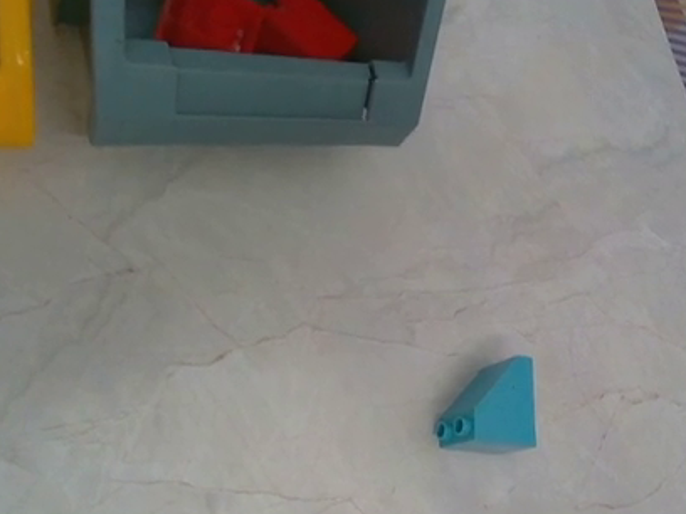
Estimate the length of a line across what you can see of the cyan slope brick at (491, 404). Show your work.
Actual size ≈ 4.5 cm
Opposite edges: (448, 405), (536, 403)
Size in pixels = √((536 − 448)² + (405 − 403)²) = 88 px
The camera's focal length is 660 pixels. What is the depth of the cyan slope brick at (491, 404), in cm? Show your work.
Distance from the camera = focal length × actual size / size in pixels = 660 × 4.5 / 88 = 33.8 cm
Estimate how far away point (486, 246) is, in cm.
39.9
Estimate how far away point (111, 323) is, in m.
0.28
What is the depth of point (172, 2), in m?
0.30
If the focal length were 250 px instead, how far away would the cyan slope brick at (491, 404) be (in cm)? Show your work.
Distance from the camera = focal length × actual size / size in pixels = 250 × 4.5 / 88 = 12.8 cm
